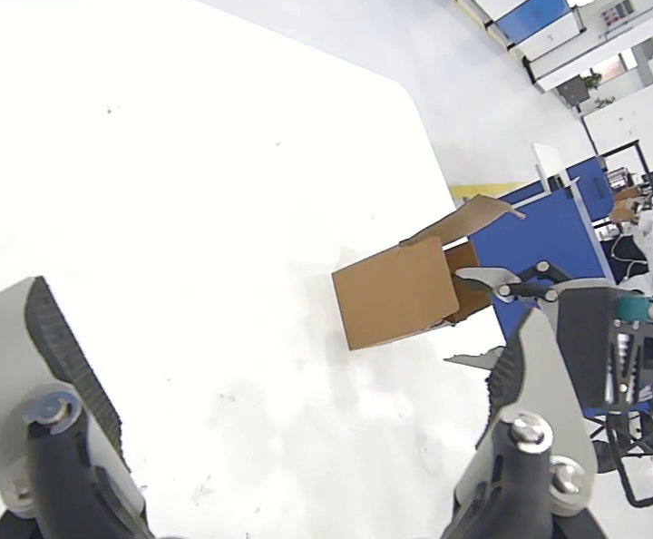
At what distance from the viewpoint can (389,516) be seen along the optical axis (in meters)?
0.39

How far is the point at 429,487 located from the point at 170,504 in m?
0.30

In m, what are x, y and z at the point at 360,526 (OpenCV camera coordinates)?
(0.029, 0.216, 0.352)

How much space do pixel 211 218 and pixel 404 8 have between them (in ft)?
12.83

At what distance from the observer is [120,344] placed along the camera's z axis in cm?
25.0

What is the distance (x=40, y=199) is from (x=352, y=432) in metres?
0.30

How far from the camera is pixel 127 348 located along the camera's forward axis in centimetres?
25.2

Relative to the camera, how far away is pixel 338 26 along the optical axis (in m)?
2.54

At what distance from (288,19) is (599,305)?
228.3 cm

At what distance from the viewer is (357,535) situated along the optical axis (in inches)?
13.61

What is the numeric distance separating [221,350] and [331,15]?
2.67 m

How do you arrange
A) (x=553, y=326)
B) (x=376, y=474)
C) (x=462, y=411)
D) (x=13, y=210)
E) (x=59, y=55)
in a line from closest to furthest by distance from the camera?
(x=13, y=210)
(x=59, y=55)
(x=553, y=326)
(x=376, y=474)
(x=462, y=411)

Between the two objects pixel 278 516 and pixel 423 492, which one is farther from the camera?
pixel 423 492

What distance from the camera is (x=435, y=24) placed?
4.09 meters

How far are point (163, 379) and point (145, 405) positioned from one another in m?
0.02

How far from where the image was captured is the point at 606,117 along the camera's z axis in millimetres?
6689

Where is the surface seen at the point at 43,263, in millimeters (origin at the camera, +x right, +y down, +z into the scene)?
(-159, -4, 232)

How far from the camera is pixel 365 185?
22.23 inches

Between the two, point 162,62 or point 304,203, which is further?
point 304,203

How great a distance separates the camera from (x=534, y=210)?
3.929 feet

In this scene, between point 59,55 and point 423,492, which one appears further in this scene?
point 423,492

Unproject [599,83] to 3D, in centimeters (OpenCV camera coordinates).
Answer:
(388.1, -264.9, 641.9)

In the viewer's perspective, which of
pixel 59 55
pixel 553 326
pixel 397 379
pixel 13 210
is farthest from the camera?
pixel 397 379
